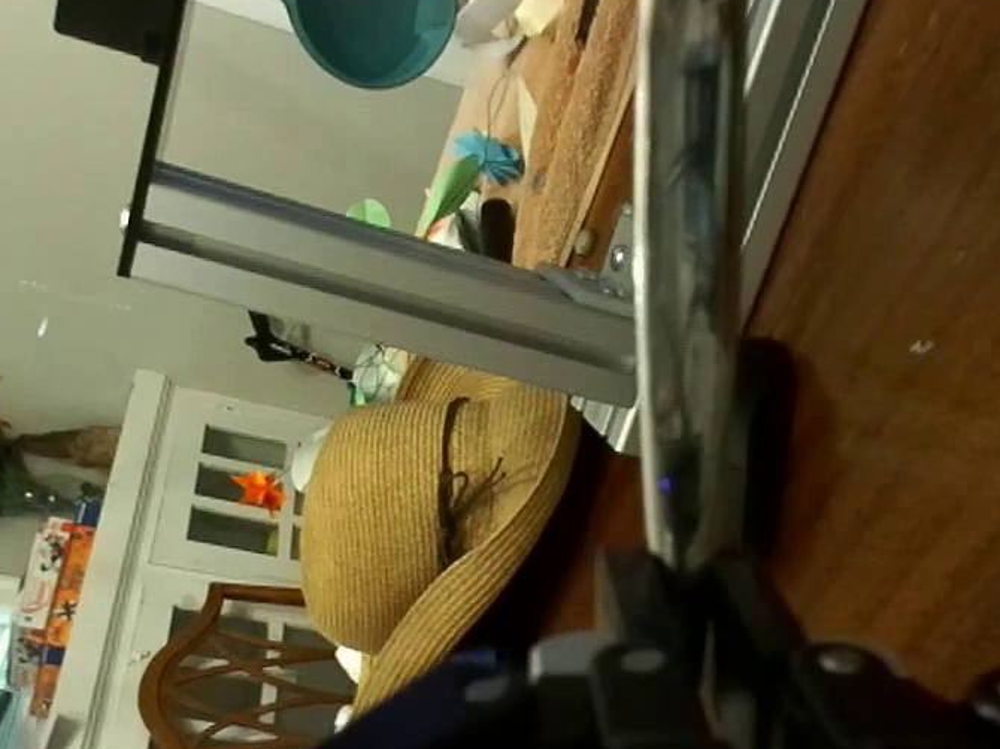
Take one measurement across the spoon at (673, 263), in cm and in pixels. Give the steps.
Real size ~ 1.3 cm
Endpoints: (633, 264), (736, 263)
Apparent size = sqrt((736 - 633)**2 + (264 - 263)**2) = 103 px
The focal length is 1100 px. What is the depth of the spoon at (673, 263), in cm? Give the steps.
Depth = focal length * real size / apparent size = 1100 * 1.3 / 103 = 13.9 cm
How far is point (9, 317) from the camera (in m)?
2.201
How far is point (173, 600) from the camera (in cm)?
200.7
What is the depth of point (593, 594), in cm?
58.9
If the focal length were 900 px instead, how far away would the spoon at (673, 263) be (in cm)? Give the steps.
Depth = focal length * real size / apparent size = 900 * 1.3 / 103 = 11.4 cm
